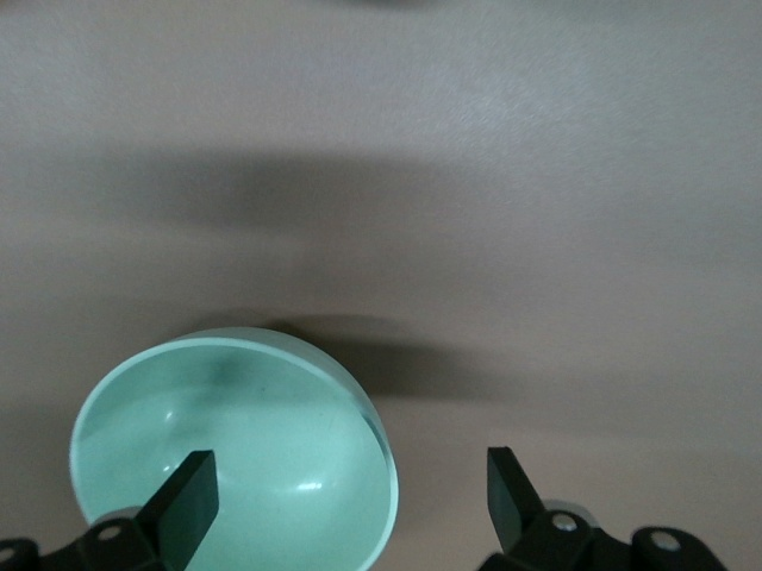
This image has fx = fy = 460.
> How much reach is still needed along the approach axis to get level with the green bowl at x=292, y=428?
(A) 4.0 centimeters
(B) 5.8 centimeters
B
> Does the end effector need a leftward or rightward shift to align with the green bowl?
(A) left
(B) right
A
